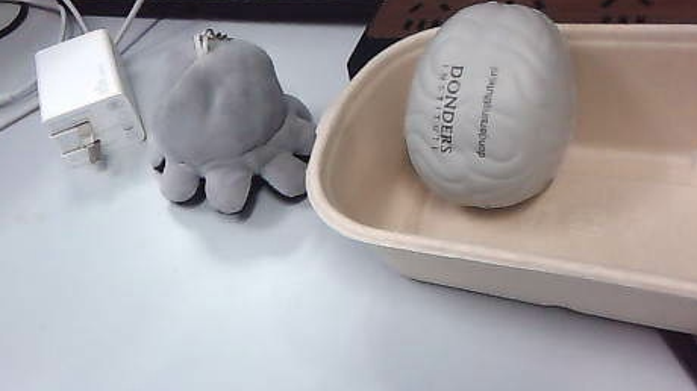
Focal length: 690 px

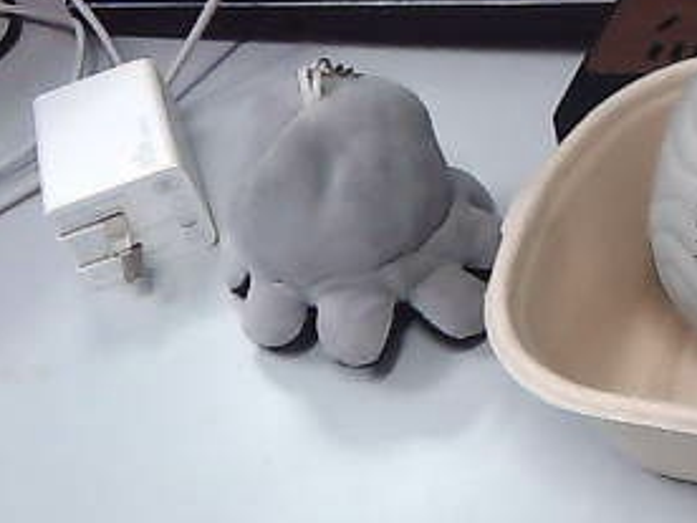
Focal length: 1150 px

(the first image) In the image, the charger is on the left.
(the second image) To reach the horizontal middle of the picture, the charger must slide right.
